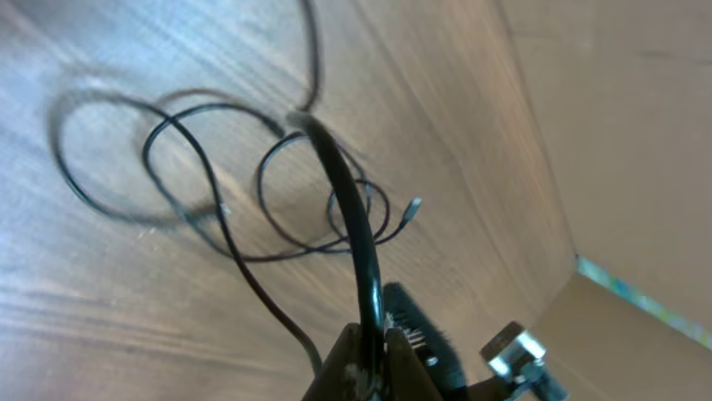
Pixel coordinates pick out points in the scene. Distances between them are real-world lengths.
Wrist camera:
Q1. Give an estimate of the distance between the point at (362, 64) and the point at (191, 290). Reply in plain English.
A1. ~29.7 centimetres

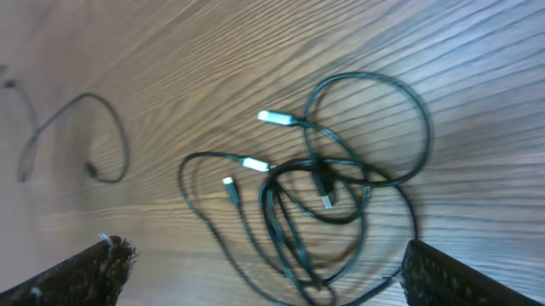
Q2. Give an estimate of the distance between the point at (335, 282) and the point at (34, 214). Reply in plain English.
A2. ~81.3 centimetres

